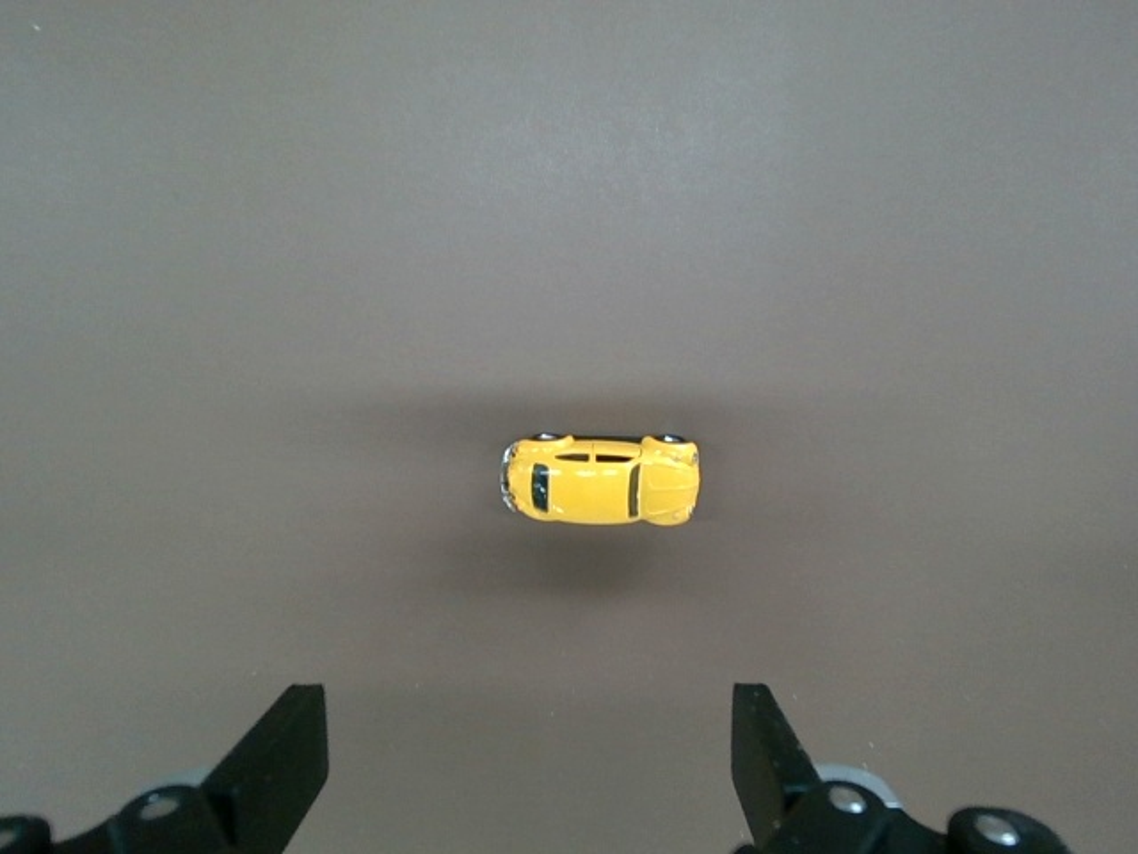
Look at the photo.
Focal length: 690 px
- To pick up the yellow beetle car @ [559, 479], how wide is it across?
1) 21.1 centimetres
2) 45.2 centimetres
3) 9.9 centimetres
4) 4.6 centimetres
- 4
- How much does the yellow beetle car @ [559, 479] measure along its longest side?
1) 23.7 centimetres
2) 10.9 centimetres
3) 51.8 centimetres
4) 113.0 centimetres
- 2
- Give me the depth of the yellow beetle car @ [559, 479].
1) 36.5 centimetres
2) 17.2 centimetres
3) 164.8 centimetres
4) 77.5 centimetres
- 1
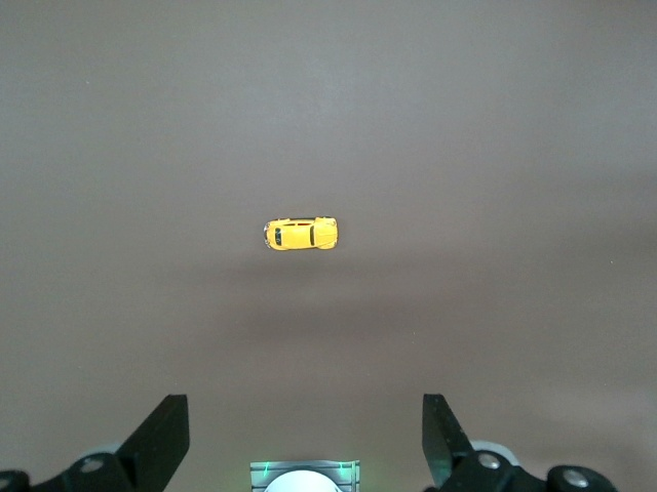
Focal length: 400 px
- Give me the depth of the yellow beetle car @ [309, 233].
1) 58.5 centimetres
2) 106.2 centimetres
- 1
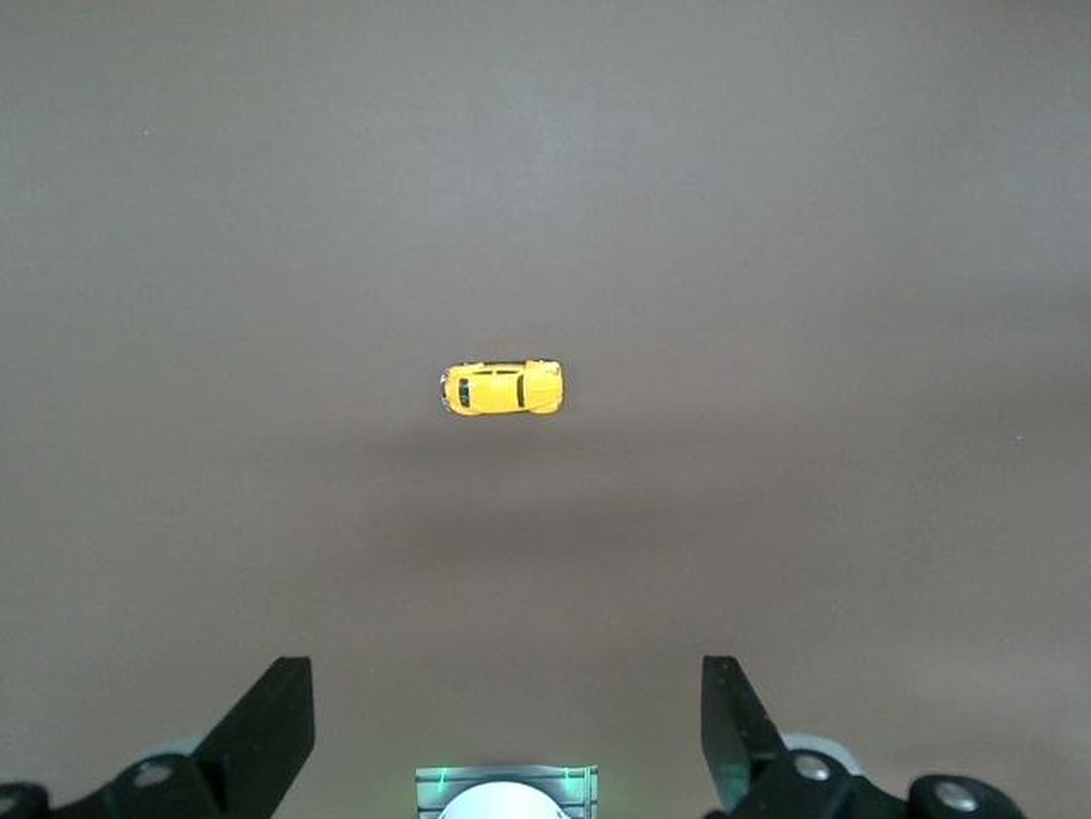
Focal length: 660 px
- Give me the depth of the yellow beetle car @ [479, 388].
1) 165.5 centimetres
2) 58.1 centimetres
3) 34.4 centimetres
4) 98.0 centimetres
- 2
